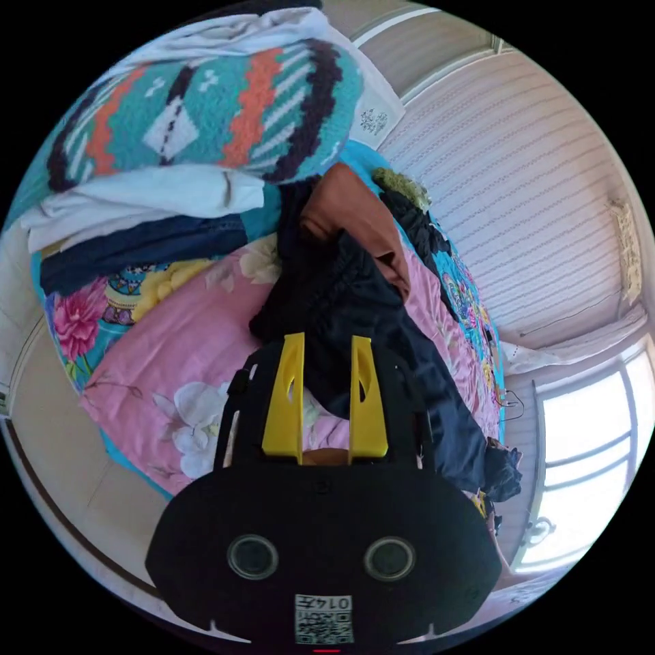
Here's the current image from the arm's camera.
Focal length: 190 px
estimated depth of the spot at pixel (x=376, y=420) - 71 millimeters
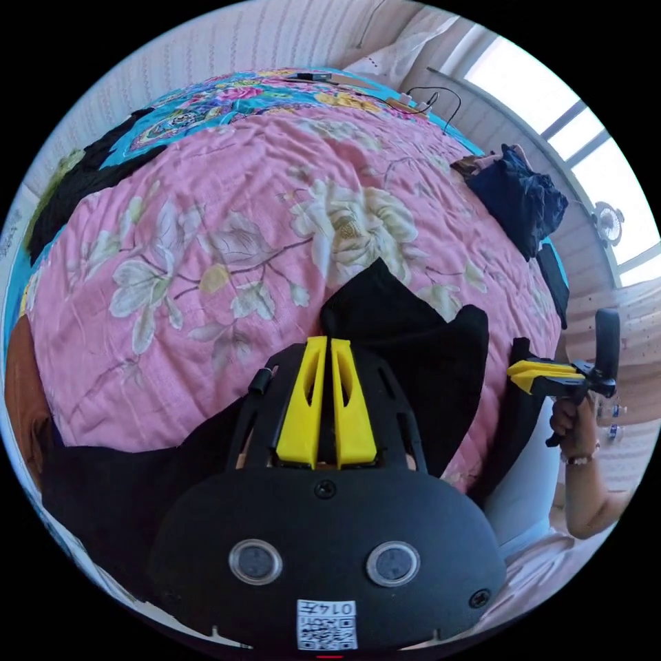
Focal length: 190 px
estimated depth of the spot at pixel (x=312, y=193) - 217 millimeters
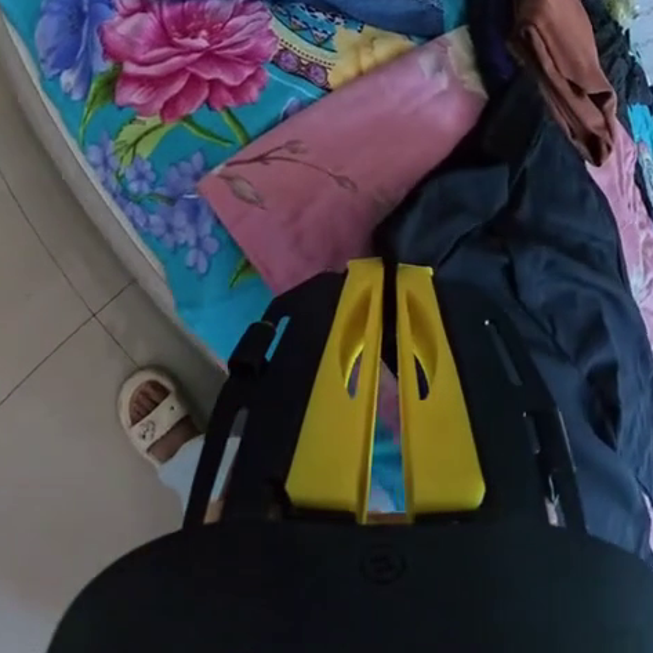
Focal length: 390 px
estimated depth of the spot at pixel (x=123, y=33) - 194 millimeters
